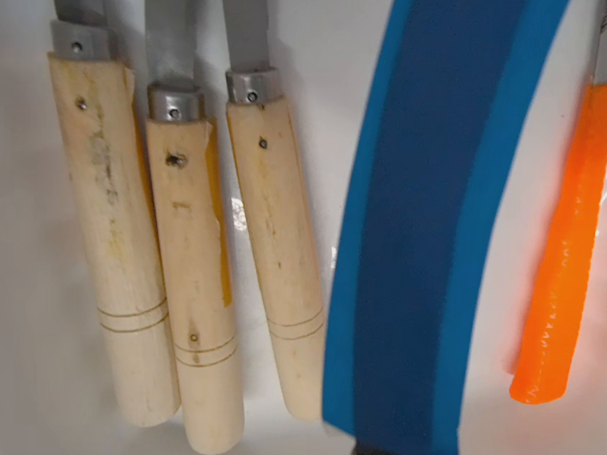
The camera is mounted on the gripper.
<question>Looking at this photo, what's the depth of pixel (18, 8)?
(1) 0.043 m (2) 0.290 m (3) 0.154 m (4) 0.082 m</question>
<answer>(3)</answer>
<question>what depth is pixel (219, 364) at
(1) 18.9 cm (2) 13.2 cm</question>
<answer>(1)</answer>
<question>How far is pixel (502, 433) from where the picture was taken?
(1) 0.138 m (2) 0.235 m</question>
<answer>(2)</answer>
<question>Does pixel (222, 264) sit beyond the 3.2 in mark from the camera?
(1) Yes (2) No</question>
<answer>(1)</answer>
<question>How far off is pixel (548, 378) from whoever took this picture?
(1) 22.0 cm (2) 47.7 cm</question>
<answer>(1)</answer>
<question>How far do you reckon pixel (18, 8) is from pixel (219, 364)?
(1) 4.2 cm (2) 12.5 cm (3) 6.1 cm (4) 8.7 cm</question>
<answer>(2)</answer>
